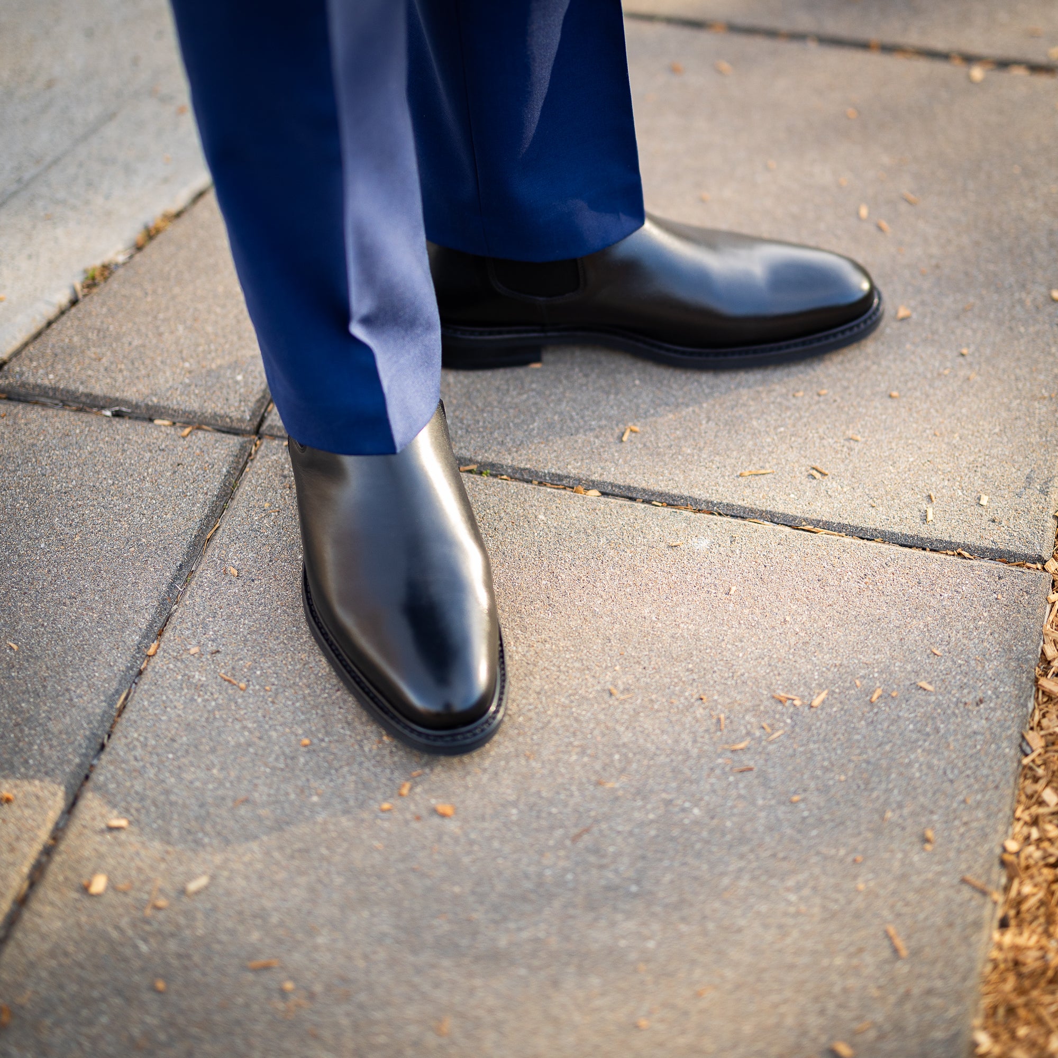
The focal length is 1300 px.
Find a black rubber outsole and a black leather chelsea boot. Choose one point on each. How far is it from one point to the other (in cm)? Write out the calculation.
Black rubber outsole: at (533, 338), depth ≈ 83.4 cm
Black leather chelsea boot: at (658, 301), depth ≈ 80.9 cm
Difference in the image plane ≈ 8.0 cm
Depth difference = 83.4 - 80.9 = 2.5 cm
Distance = sqrt(difference in the image plane^2 + depth difference^2) = sqrt(8.0^2 + 2.5^2) = 8.4 cm
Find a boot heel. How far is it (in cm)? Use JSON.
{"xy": [489, 356], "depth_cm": 83.6}
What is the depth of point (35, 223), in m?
0.922
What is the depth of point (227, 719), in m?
0.670
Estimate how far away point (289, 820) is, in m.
0.639
